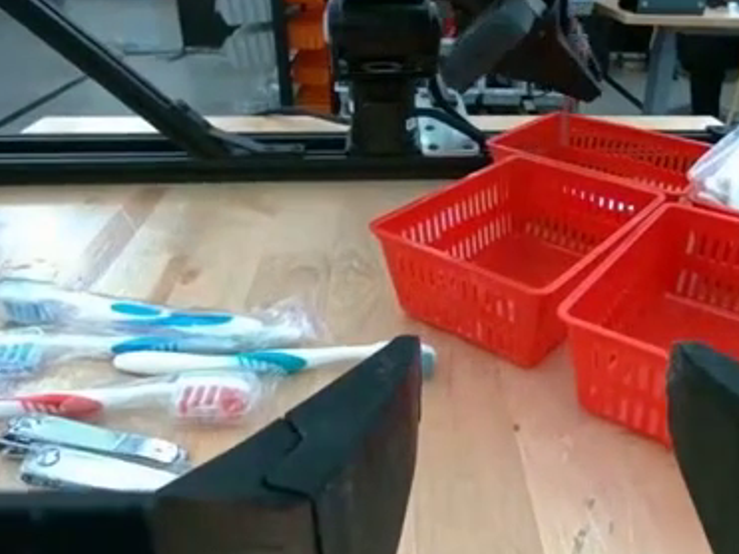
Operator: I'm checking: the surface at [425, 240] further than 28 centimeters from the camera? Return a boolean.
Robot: true
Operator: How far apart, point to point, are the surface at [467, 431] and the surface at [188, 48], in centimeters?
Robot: approx. 387.1 centimeters
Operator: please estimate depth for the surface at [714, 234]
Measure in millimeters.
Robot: approx. 344 millimeters
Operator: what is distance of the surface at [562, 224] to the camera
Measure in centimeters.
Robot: approx. 42.7 centimeters
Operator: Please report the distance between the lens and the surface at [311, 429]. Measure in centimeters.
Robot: approx. 7.4 centimeters
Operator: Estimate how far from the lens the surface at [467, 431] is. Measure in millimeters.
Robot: approx. 292 millimeters
